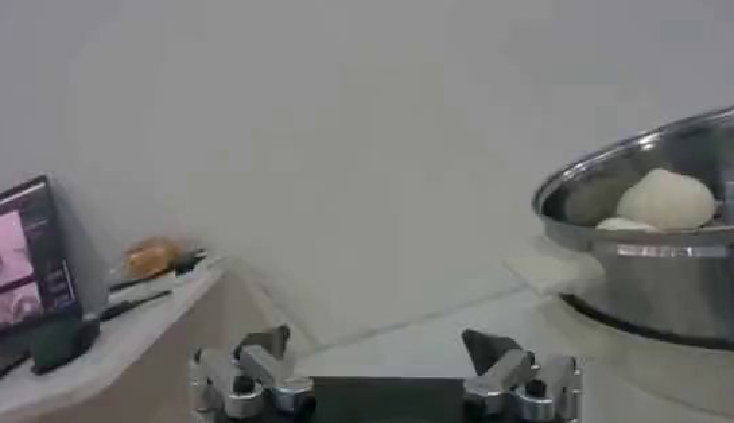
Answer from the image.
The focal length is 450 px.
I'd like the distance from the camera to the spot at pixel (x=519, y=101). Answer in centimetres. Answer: 65.6
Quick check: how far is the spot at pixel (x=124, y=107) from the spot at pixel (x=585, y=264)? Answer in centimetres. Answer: 72.7
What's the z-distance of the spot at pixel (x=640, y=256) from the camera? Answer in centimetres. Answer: 27.2
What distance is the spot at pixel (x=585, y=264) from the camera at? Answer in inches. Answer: 12.2
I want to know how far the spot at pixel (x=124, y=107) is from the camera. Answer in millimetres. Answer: 730
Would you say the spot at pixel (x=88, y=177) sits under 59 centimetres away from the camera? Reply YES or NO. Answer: NO
